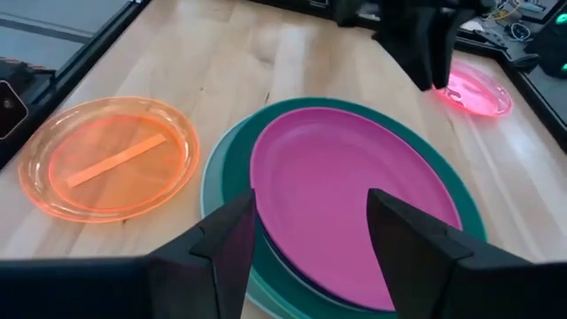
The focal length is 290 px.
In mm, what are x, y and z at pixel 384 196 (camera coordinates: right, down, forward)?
(34, 12, 96)

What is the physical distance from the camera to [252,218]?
0.304ft

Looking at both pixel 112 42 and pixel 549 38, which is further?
pixel 549 38

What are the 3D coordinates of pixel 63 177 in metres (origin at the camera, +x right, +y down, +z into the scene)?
(-0.203, 0.015, 0.264)

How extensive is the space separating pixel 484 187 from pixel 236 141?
324mm

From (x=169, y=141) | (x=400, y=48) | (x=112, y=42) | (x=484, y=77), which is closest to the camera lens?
(x=400, y=48)

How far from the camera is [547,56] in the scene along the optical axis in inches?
109.99

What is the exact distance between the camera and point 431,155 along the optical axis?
0.31m

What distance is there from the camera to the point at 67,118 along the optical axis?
30.2 centimetres

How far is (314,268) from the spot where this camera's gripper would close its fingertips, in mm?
92

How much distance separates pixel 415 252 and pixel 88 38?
491mm

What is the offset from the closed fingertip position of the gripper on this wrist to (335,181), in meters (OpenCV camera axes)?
(0.035, -0.001, 0.143)

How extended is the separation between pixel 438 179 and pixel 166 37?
1.382 ft

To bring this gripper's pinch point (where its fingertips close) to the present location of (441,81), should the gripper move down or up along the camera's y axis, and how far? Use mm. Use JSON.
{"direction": "up", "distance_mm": 98}

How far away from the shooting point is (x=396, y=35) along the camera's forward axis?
283mm

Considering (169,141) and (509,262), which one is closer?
(509,262)

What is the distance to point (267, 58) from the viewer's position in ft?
1.49

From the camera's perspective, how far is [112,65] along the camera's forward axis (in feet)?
1.23

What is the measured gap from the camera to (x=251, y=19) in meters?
0.53

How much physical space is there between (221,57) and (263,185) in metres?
0.29

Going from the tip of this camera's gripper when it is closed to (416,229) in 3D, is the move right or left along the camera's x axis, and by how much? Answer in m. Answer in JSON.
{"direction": "right", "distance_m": 0.023}

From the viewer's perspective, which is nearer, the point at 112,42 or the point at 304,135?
the point at 304,135

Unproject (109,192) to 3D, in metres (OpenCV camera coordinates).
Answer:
(-0.160, 0.029, 0.264)

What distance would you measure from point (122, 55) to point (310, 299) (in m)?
0.39

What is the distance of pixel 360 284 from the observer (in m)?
0.19

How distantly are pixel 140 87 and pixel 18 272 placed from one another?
0.37 m

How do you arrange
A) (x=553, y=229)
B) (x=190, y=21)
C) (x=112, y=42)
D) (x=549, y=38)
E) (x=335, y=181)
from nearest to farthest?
(x=335, y=181), (x=553, y=229), (x=112, y=42), (x=190, y=21), (x=549, y=38)
